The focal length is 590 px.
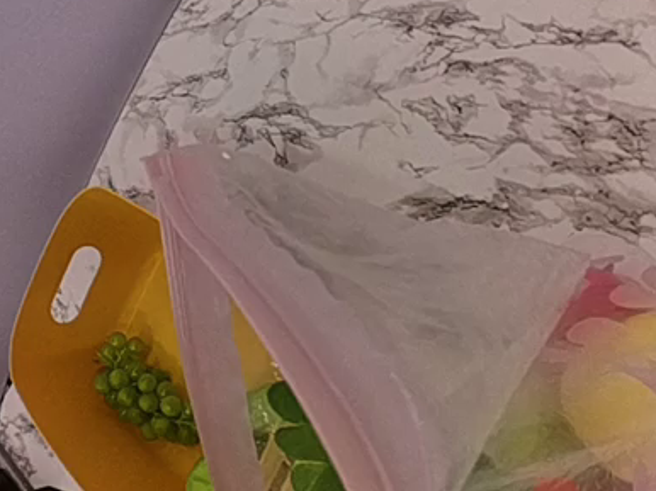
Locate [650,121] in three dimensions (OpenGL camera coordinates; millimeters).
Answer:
(229, 87, -368)

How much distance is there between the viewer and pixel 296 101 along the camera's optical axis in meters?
0.552

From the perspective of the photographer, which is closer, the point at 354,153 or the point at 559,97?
the point at 559,97

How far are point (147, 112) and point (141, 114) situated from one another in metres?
0.010

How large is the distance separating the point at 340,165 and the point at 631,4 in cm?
28.1

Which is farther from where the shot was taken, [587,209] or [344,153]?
[344,153]

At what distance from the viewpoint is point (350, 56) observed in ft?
1.747

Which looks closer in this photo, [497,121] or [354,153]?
[497,121]

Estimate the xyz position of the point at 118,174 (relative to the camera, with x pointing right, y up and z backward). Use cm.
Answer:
(-25.4, 8.3, -67.6)

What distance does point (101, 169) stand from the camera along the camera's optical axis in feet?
2.302

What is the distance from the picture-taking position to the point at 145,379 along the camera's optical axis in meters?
0.504

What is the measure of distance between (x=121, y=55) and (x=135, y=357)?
1.490ft

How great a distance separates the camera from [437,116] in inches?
18.27

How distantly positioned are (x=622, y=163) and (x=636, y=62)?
8.6cm

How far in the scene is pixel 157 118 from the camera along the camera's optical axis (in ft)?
2.187

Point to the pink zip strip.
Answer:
(209, 321)

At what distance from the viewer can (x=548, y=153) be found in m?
0.405

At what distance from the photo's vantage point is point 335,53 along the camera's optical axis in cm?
54.4
